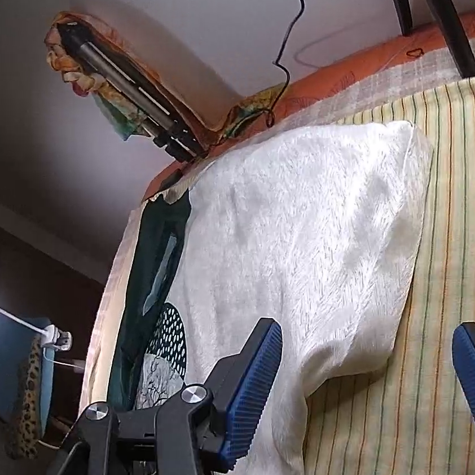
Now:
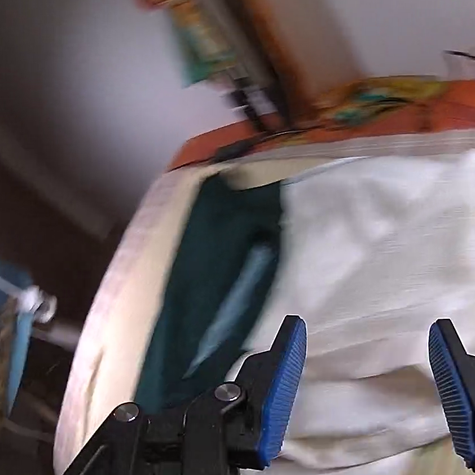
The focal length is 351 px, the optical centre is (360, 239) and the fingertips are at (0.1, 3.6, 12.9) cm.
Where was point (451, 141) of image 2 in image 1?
[280, 128]
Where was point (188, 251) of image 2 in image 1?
[139, 258]
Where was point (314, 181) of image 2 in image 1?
[201, 183]
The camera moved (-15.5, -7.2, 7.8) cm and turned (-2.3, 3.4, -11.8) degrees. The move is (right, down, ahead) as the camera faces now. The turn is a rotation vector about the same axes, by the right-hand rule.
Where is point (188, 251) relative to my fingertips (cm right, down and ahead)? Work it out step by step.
Match in image 1: (139, 258)
Lens distortion: too large to triangulate
Depth ≈ 32.8 cm
Right of the camera ≈ -17.7 cm
Down from the camera ≈ 1.3 cm
Offset = (right, down, depth) − fingertips = (-17.7, 1.3, 32.8) − (0.1, 3.6, 12.9) = (-17.8, -2.3, 19.9) cm
Between the fingers? no
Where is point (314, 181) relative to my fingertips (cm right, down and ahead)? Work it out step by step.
Match in image 1: (201, 183)
Lens distortion: too large to triangulate
Depth ≈ 29.5 cm
Right of the camera = (x − centre x) × depth / focal length = (314 − 360) × 29.5 / 351 = -3.9 cm
Down from the camera = (y − centre y) × depth / focal length = (181 − 239) × 29.5 / 351 = -4.9 cm
Offset = (right, down, depth) − fingertips = (-3.9, -4.9, 29.5) − (0.1, 3.6, 12.9) = (-4.0, -8.5, 16.6) cm
Between the fingers? no
